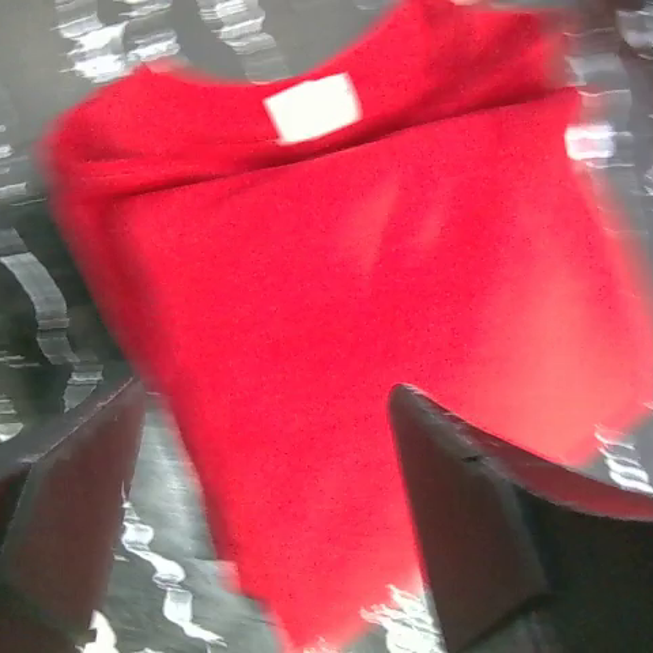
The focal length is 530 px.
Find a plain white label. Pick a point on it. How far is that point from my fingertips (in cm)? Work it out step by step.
Where the fingertips would meet: at (265, 400), depth: about 14.9 cm
Plain white label: at (317, 108), depth: about 23.4 cm
Ahead = object depth - fingertip depth = 23.4 - 14.9 = 8.5 cm
Right of the fingertips: about 2.2 cm
Down from the fingertips: about -11.8 cm
Total distance = sqrt(ahead^2 + right^2 + down^2) = sqrt(8.5^2 + 2.2^2 + (-11.8)^2) = 14.7 cm
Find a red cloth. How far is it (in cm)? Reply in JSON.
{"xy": [426, 245], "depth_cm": 23.7}
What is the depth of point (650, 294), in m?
0.36
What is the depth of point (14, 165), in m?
0.20
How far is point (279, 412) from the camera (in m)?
0.22
